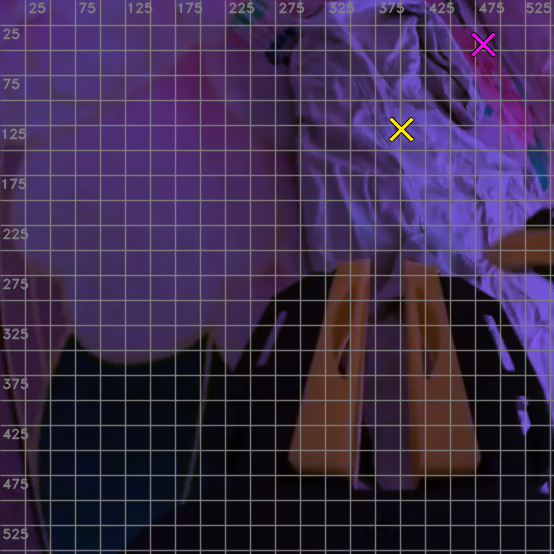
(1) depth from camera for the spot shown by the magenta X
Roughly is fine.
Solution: around 69 centimeters
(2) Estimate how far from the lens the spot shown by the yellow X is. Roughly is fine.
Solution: around 31 centimeters
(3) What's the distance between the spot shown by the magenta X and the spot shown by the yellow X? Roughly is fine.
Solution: around 79 centimeters
